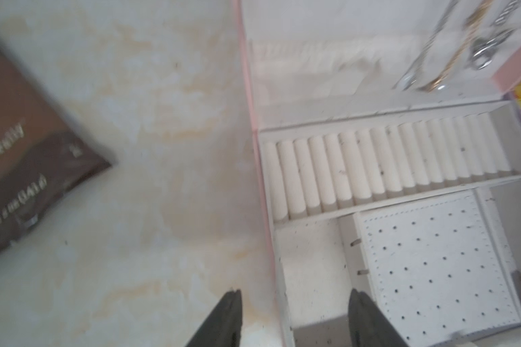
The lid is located 13.4 cm from the end effector's fingertips.
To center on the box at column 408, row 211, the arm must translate right.
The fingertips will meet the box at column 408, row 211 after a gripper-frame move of 9.5 cm to the right, 2.2 cm down and 8.4 cm forward.
